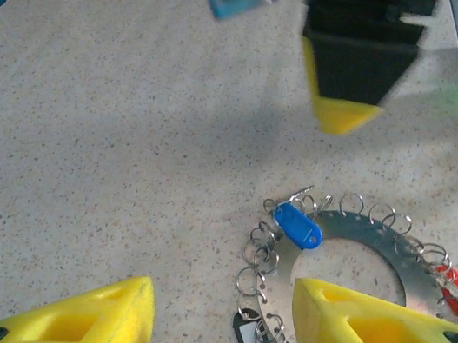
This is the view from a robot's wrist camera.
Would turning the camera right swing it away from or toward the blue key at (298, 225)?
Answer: toward
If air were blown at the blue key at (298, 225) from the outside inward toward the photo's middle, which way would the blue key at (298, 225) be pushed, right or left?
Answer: left
